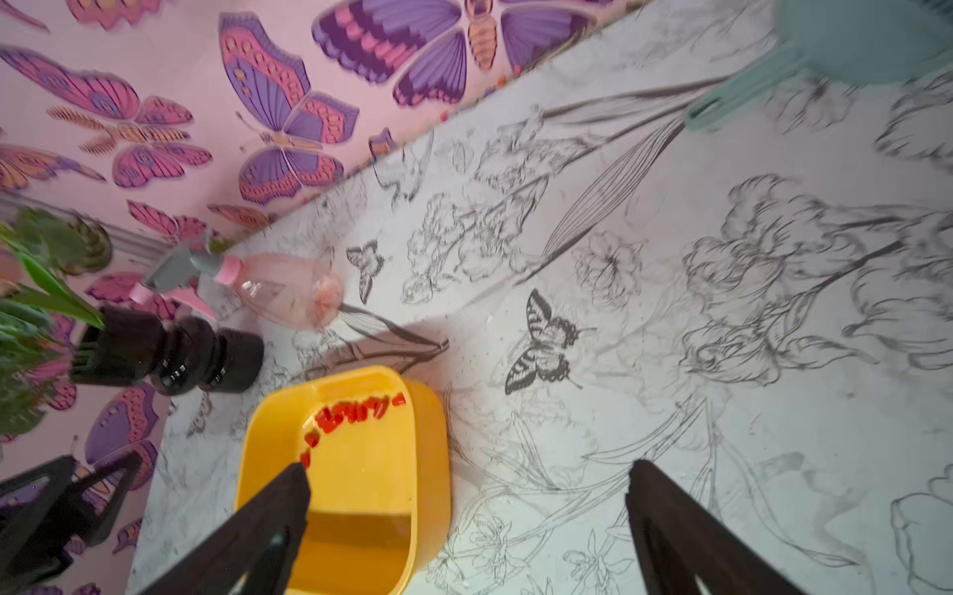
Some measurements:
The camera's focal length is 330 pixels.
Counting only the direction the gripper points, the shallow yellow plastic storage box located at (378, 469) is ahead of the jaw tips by 16.9 centimeters.
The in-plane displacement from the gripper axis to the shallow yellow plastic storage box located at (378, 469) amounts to 9.4 centimeters to the left and 22.0 centimeters down.
